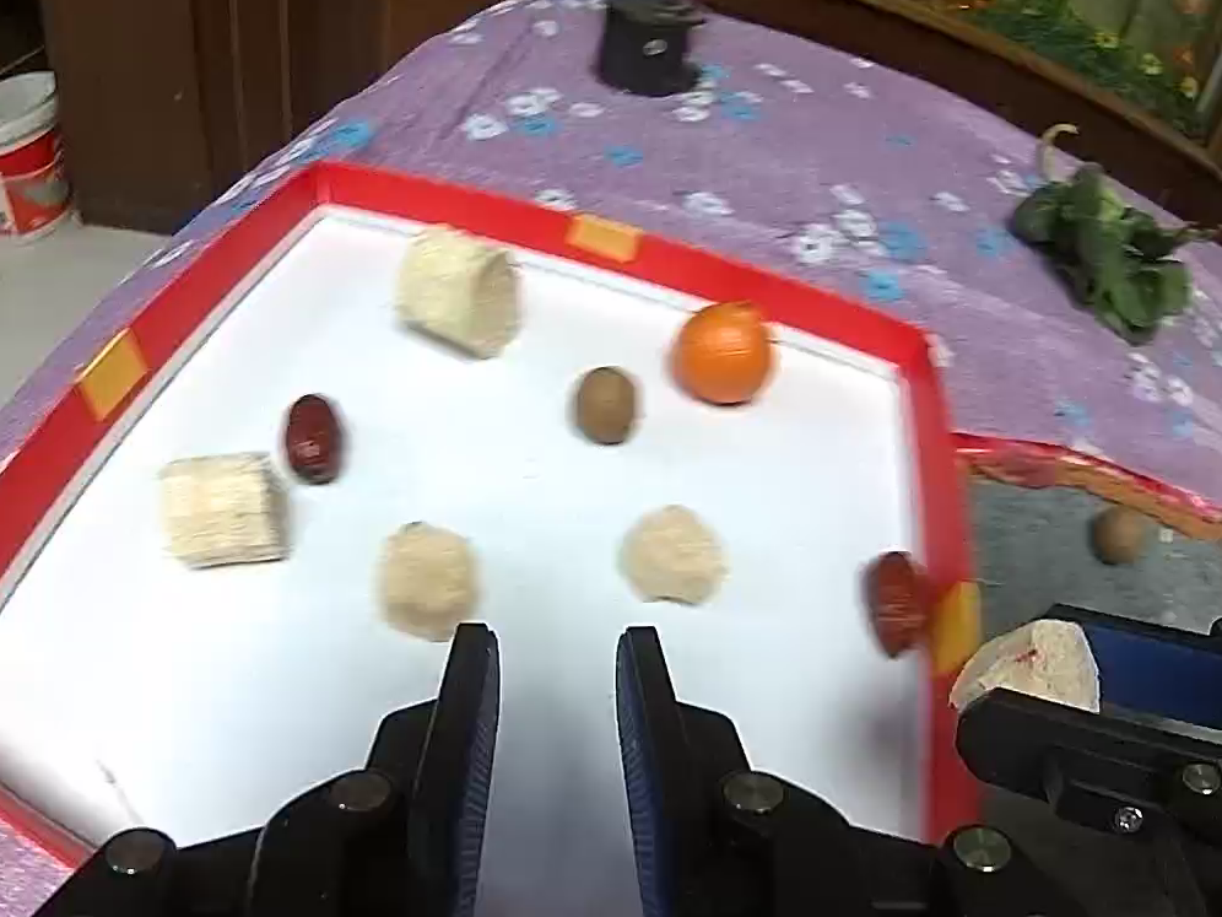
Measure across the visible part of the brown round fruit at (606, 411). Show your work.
Physical size ~ 2.4 cm
Edges: (606, 367), (606, 446)
Size in pixels = 446 - 367 = 79 px
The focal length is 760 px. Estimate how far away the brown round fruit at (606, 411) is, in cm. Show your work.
Depth = focal length * physical size / size in pixels = 760 * 2.4 / 79 = 23.1 cm
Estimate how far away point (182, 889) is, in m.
0.06
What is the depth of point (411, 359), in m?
0.25
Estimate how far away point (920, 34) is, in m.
1.03
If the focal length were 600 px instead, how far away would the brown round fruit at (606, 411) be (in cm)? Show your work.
Depth = focal length * physical size / size in pixels = 600 * 2.4 / 79 = 18.2 cm
